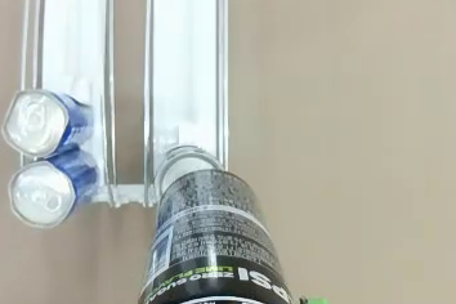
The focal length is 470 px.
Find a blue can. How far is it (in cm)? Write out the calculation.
Position in the image: (49, 193)
Edge pixels: (40, 161), (68, 215)
Size in pixels = √((68 − 40)² + (215 − 161)²) = 61 px
Real size ≈ 4.6 cm
Distance from the camera = focal length × real size / size in pixels = 470 × 4.6 / 61 = 35.4 cm
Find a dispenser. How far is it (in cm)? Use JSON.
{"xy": [184, 50], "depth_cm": 47.0}
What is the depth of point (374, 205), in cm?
50.6
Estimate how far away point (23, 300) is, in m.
0.496
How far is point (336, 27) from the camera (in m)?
0.481
